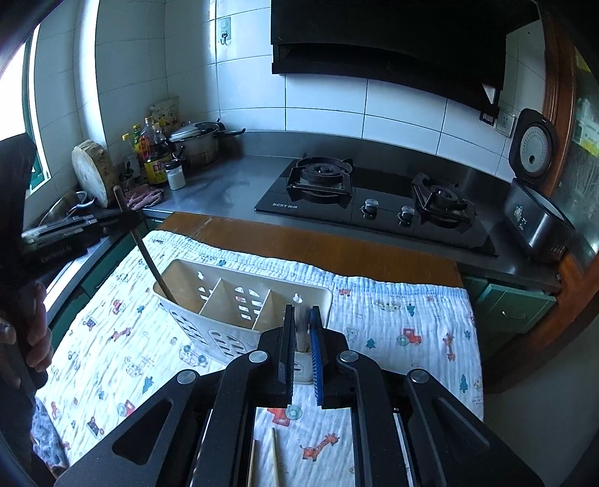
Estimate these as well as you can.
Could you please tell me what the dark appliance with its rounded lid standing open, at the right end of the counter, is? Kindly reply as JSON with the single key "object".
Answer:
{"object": "rice cooker"}
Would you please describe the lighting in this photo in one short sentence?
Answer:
Cool daylight comes in from the window on the left, leaving the right side of the room dimmer.
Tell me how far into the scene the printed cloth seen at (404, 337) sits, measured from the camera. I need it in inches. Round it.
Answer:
13 inches, roughly.
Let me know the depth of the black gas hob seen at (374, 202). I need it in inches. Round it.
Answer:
I'd estimate 24 inches.
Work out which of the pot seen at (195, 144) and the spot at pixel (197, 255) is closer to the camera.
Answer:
The spot at pixel (197, 255) is nearer.
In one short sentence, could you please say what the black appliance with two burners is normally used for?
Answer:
It is normally used for heating pots and pans to cook food.
